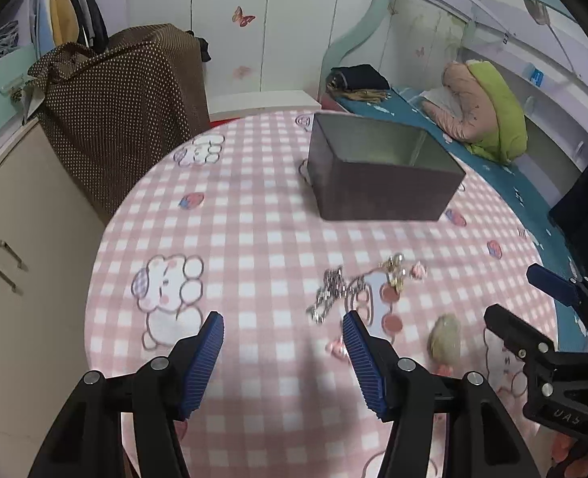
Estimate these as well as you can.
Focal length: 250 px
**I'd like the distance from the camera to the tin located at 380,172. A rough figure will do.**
0.19 m

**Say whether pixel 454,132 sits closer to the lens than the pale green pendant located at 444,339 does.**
no

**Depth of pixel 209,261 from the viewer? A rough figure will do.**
0.19 m

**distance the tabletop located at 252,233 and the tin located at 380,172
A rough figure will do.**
0.12 m

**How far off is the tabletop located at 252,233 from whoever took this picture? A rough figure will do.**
0.21 m

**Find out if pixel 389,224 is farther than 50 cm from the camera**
no

